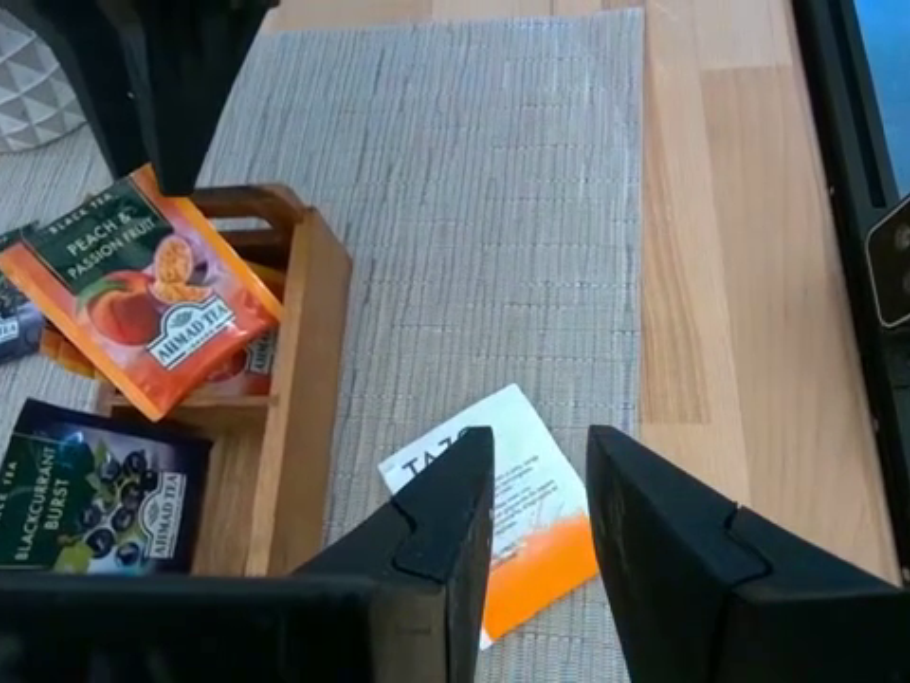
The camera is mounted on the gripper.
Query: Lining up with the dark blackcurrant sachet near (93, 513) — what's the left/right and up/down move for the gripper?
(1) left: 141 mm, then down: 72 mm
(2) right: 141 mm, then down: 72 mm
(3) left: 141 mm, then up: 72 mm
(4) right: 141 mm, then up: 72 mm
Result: 1
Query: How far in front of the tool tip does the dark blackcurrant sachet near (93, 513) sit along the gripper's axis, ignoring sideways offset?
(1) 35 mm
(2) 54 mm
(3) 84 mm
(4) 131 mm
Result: 3
